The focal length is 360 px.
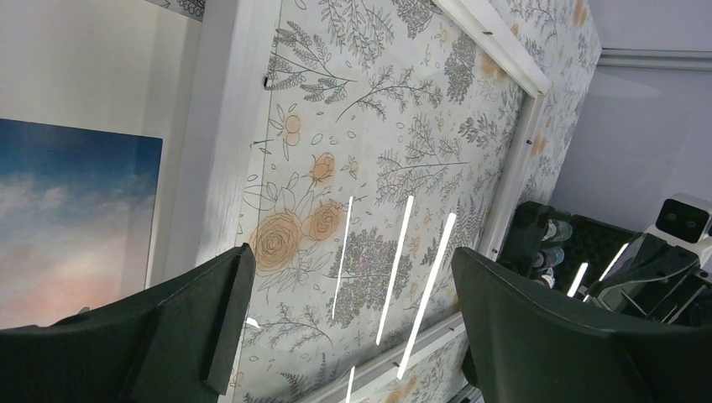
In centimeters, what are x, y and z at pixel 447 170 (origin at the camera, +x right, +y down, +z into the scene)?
(9.0, -3.6, 36.5)

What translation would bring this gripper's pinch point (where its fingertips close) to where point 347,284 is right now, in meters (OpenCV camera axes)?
(-0.006, 0.045, 0.142)

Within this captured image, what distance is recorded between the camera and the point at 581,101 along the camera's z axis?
0.727m

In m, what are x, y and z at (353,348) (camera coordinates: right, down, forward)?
(-0.004, 0.131, 0.330)

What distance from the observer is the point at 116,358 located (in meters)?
0.064

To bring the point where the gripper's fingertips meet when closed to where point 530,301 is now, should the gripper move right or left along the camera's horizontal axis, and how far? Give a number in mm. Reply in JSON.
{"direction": "right", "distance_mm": 43}

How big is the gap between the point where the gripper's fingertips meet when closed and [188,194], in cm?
7.3

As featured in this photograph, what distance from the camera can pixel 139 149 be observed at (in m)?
0.146

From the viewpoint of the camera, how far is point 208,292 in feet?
0.336

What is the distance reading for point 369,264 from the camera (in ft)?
1.010

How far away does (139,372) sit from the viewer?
7.1 centimetres

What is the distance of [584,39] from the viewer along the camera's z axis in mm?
605

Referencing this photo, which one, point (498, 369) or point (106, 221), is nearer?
point (498, 369)

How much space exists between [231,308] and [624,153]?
34.71 inches

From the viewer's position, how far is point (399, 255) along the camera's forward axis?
0.343 metres

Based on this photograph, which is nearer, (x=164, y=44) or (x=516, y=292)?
(x=516, y=292)

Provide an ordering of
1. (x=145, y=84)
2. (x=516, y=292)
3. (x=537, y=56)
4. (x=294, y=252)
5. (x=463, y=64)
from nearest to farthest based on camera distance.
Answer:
1. (x=516, y=292)
2. (x=145, y=84)
3. (x=294, y=252)
4. (x=463, y=64)
5. (x=537, y=56)

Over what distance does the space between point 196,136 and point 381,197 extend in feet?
0.552

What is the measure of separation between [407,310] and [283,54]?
0.981 feet

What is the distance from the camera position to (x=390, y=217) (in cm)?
31.1

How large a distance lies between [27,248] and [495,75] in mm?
401

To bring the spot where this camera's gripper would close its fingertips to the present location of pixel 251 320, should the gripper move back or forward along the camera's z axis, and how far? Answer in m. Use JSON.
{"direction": "forward", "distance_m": 0.076}

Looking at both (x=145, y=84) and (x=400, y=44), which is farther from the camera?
(x=400, y=44)

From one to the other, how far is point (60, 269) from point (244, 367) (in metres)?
0.131

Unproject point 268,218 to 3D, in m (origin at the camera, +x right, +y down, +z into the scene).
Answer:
(-0.052, 0.008, 0.211)

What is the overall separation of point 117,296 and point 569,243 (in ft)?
2.592

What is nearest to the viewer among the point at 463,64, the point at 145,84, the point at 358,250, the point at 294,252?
the point at 145,84
